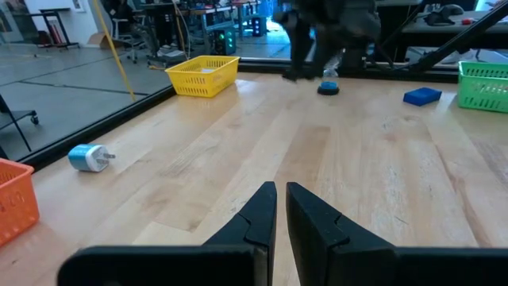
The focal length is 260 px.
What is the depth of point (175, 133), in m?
0.410
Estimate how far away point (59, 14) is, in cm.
507.9
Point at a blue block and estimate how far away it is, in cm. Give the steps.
Position in the image: (422, 95)
Endpoints: (405, 102), (440, 90)
Size in the image = sqrt((440 - 405)^2 + (102 - 90)^2) = 37 px
Physical size ≈ 7.1 cm
Distance from the camera = focal length * physical size / size in the image = 260 * 7.1 / 37 = 49.9 cm
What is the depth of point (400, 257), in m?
0.035
